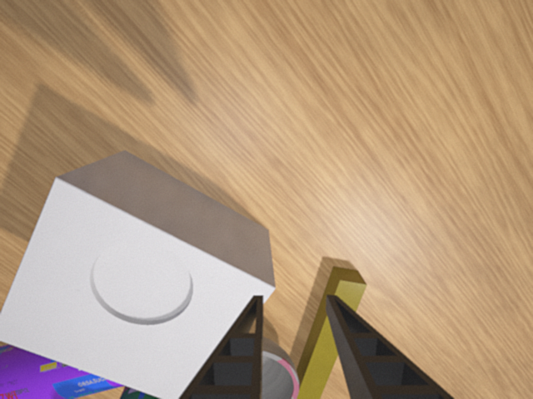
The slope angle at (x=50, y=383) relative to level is 17°.
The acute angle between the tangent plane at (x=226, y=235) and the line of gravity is 0°.
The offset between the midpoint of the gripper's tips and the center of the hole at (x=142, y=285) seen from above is 8 centimetres.
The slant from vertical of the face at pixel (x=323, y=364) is 90°.
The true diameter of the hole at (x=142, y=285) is 5 centimetres.
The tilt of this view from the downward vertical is 20°.
